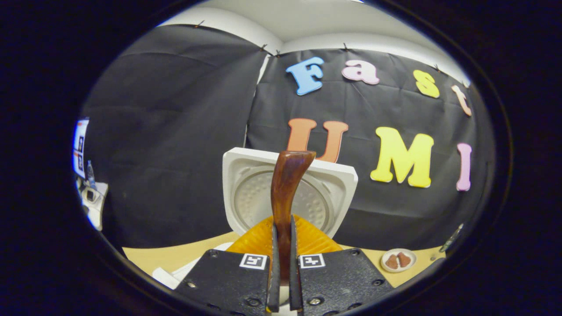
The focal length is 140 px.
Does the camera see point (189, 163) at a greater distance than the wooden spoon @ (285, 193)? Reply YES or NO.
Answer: YES.
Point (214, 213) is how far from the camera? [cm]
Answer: The z-distance from the camera to point (214, 213) is 68.1 centimetres.
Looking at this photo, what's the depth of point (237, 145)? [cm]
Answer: Point (237, 145) appears at a camera distance of 75.3 centimetres.
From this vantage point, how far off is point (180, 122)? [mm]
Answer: The estimated depth of point (180, 122) from the camera is 514 millimetres.
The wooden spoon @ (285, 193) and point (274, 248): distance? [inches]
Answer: From the wooden spoon @ (285, 193) to point (274, 248) it is 1.9 inches.
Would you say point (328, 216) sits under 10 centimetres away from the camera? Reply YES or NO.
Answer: NO.
